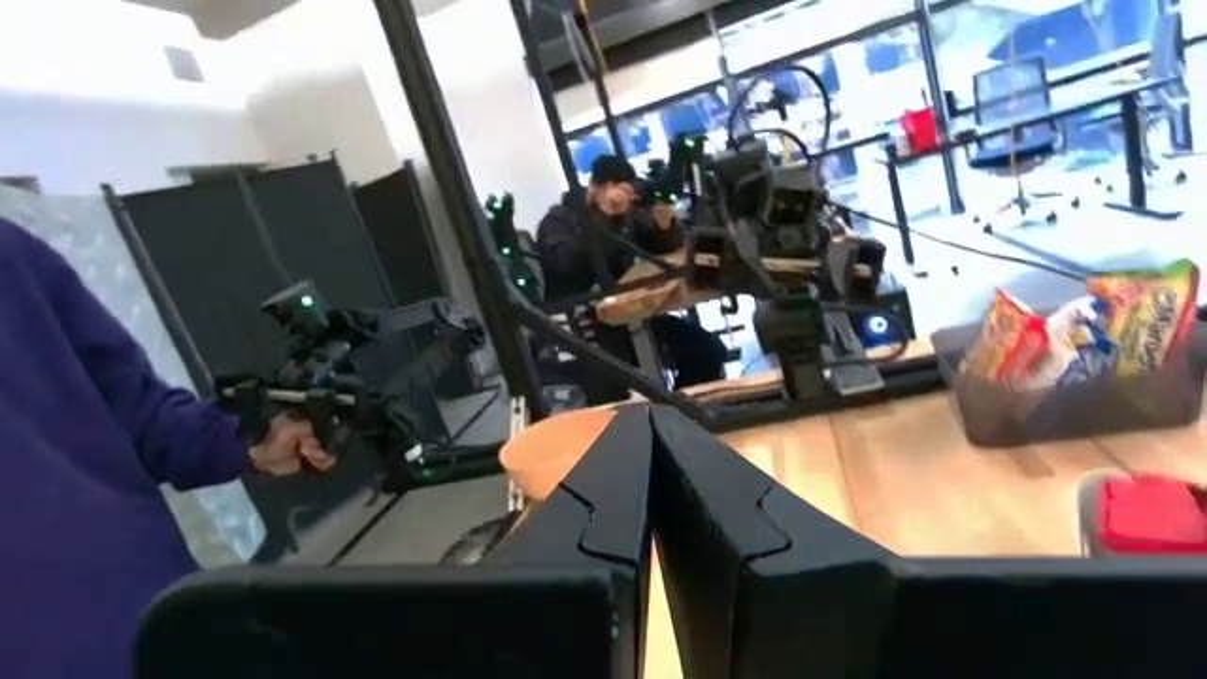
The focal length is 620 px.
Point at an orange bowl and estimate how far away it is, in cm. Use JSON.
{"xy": [542, 453], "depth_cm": 75.4}
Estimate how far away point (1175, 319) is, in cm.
52.1
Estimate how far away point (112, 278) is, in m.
2.33
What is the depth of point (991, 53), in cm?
415.5
